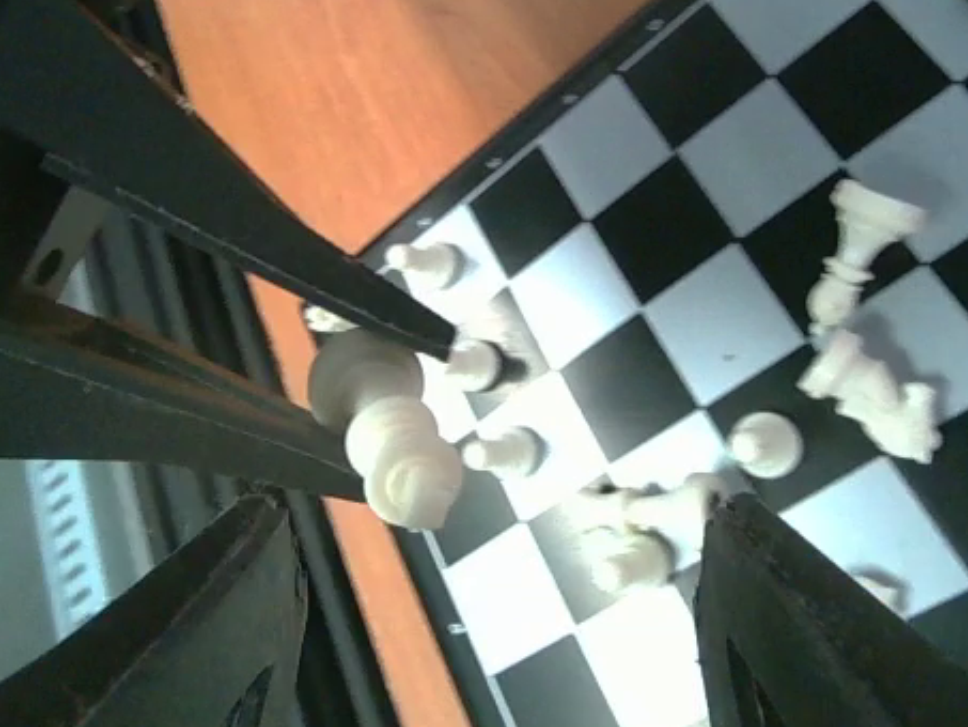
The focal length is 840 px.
Distance from the fingertips to the board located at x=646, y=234: 15.2 cm.
